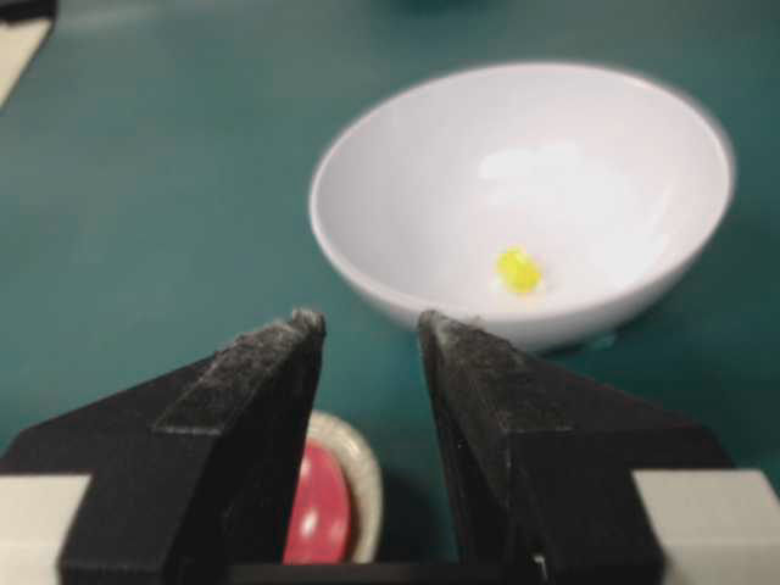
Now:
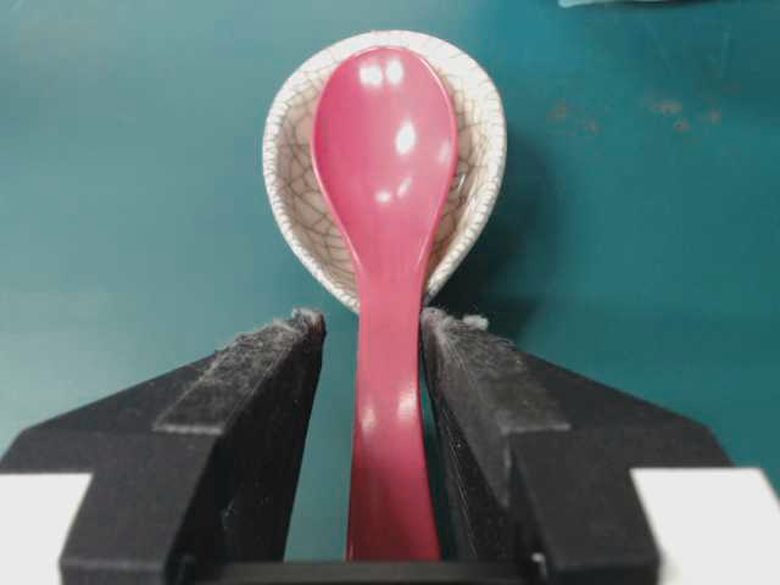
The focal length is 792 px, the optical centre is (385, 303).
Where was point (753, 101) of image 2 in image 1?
hidden
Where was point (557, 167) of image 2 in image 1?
[442, 514]
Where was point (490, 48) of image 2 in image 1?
[394, 401]
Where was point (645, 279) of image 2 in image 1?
out of view
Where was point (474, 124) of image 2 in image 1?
[359, 497]
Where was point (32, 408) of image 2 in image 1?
out of view
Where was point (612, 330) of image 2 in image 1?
out of view
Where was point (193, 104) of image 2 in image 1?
hidden
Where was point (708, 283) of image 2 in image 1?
out of view
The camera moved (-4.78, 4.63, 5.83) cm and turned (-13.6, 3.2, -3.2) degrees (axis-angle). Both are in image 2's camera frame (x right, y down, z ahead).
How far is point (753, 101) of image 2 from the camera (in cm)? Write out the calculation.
In image 1: hidden, so can't triangulate
Depth ≈ 23.5 cm
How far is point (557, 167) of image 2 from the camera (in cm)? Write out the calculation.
In image 1: (442, 514)
Lens distortion: small
Corrected for the turn = (442, 514) rotated by (13.6, -3.2, 3.2) degrees = (390, 323)
Shift in x = 390 - 557 = -167 px
Pixels from centre = 390 - 385 = 5 px
Depth = (focal length × move right - pixels from centre × move ahead) / shift = (792 × (-4.78) - 5 × 5.83) / (-167) = (-3785.76 - 29.15) / (-167) = -3814.91 / (-167) = 22.8 cm
